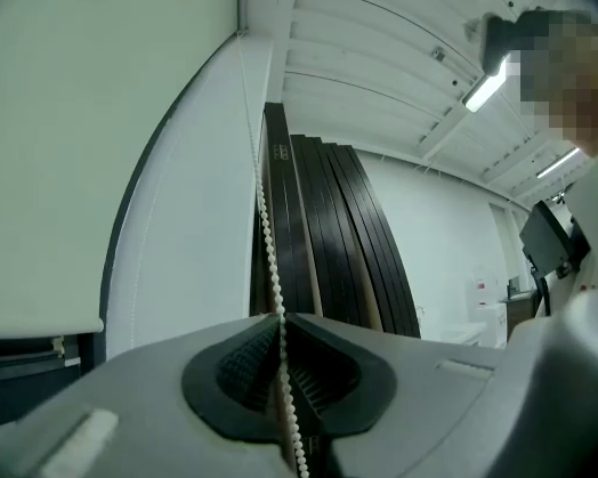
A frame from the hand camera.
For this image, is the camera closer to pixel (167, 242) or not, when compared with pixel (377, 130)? yes
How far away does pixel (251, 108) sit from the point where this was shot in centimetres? Its depth is about 35.5 centimetres.
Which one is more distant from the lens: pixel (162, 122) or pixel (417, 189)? Pixel (417, 189).
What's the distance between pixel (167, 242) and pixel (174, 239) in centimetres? About 1.3 centimetres, straight-line.
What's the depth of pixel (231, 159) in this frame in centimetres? It's roughly 30.1 centimetres from the lens.
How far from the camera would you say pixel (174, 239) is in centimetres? 23.9 centimetres.
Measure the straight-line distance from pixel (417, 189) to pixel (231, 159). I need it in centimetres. That's roughly 229.1 centimetres.
